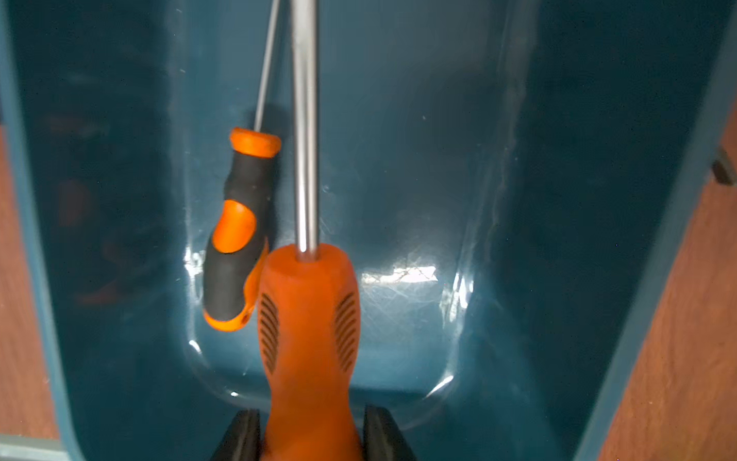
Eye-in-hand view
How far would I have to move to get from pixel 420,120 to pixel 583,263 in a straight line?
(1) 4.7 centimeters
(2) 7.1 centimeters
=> (2)
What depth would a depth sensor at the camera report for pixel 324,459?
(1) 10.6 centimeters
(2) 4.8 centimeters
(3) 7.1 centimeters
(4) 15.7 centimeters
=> (3)
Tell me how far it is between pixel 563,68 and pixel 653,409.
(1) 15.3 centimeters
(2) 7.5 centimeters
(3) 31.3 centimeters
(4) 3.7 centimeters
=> (1)
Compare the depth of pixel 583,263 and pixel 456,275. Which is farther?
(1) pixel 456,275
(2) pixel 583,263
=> (1)
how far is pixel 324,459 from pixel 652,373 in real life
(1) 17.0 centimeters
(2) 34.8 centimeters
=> (1)
